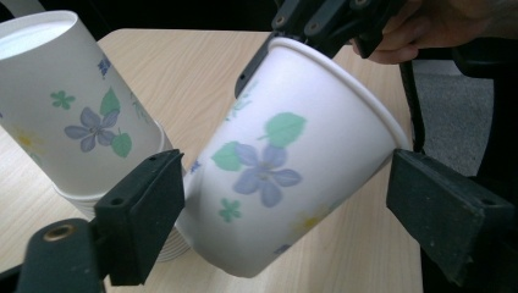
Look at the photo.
**6 inches of clearance, enough for the cup at x=308, y=137?**
yes

**Give me the range from the camera to the cup at x=308, y=137. No need to be exact. Answer in a sentence.**
The camera sees the cup at x=308, y=137 at a depth of 4 inches.

